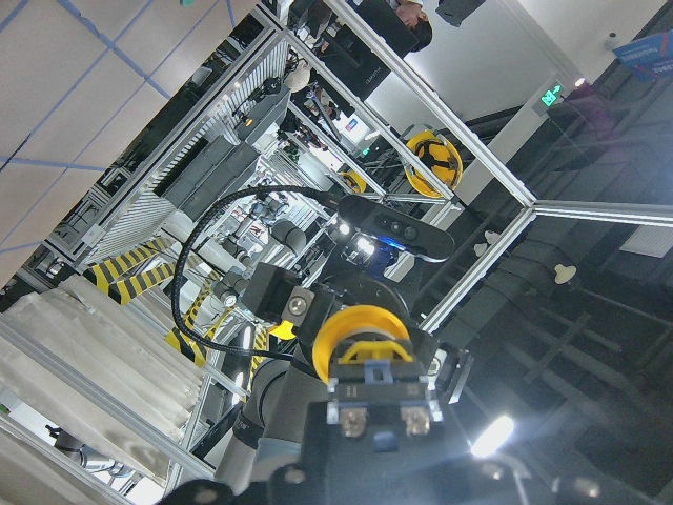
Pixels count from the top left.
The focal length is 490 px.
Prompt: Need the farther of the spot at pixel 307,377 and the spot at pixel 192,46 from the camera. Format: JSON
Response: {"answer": "spot at pixel 192,46"}

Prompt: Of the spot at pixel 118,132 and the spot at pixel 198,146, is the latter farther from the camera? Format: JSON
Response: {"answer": true}

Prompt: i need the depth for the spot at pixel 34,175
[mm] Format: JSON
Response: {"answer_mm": 892}

